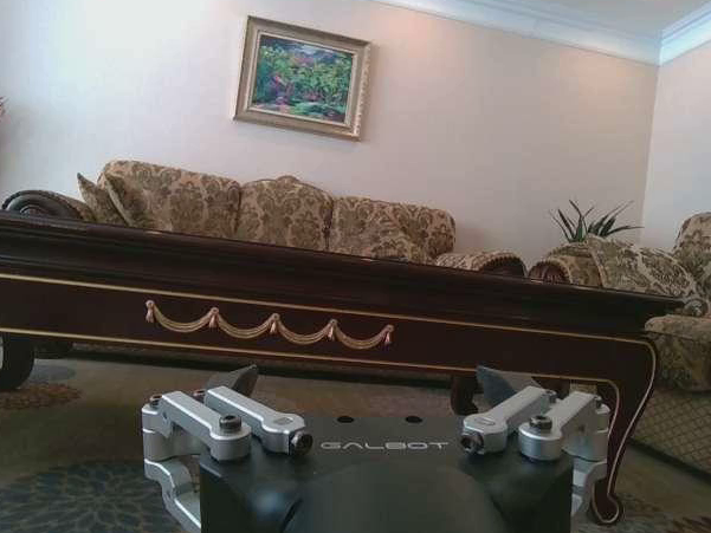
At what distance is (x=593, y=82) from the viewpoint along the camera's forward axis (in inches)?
133.99

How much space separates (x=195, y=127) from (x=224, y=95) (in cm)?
27.1

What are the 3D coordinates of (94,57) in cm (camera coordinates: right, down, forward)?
(-157.1, -125.9, 272.7)

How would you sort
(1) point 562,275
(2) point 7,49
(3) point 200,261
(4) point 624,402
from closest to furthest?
(3) point 200,261 < (4) point 624,402 < (1) point 562,275 < (2) point 7,49

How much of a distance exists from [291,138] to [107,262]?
2.325m

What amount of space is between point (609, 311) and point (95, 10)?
318.8 cm

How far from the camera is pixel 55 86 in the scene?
2.680m

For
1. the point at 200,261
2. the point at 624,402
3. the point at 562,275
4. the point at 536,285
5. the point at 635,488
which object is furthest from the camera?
the point at 562,275

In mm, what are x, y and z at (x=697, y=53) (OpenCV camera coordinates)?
(2355, -1470, 3224)

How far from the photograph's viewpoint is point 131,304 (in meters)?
0.807

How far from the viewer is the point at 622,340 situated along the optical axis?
1008mm

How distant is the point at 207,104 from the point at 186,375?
1.786 metres

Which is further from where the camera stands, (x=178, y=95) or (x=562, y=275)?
(x=178, y=95)

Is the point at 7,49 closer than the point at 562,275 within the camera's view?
No

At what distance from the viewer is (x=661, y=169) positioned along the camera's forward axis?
335.7 centimetres

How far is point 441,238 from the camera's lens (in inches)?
110.53

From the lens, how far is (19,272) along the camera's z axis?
2.520 feet

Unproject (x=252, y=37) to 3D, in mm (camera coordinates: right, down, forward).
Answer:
(-653, -1453, 2906)

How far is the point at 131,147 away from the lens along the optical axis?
277.0cm

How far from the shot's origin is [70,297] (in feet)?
2.579

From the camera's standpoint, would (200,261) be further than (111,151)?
No

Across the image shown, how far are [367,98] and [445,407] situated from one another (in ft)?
6.851

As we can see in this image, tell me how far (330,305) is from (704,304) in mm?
1658
